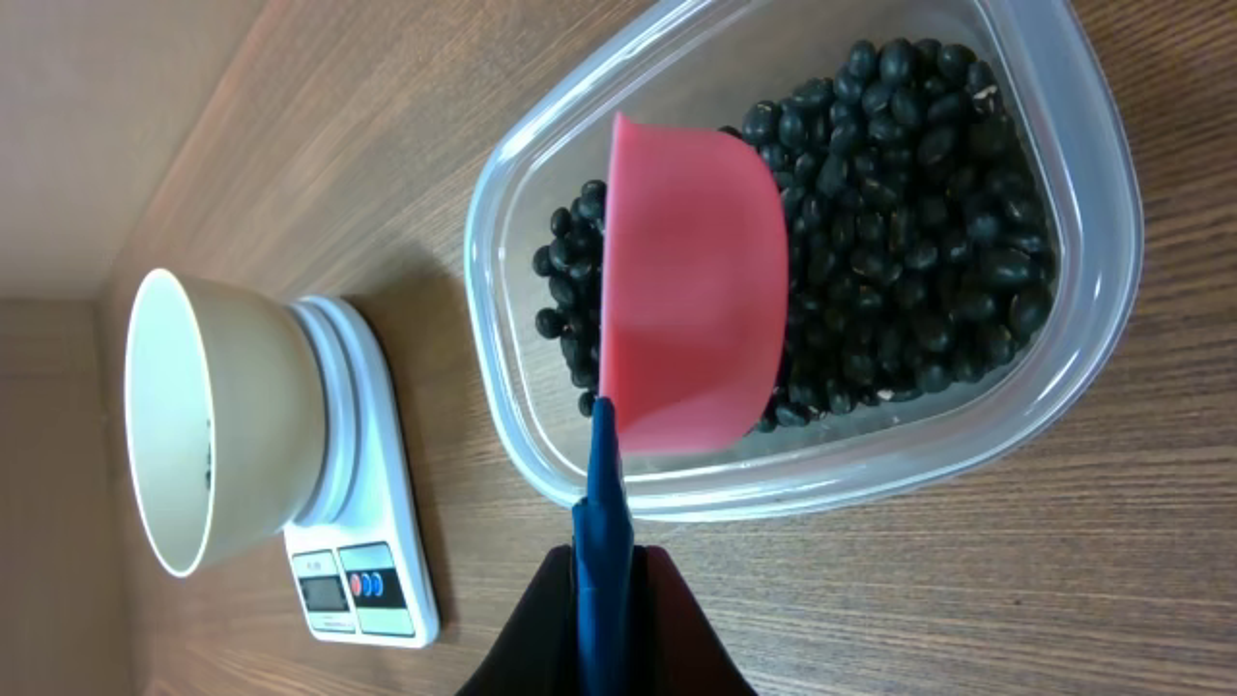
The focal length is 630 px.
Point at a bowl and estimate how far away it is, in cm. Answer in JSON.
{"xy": [710, 57], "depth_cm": 15.6}
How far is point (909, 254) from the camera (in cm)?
15.7
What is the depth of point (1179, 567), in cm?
14.6
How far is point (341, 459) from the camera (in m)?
0.345
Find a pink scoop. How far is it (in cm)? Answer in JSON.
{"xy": [692, 279], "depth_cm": 11.1}
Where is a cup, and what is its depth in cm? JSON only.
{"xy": [225, 414], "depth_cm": 29.0}
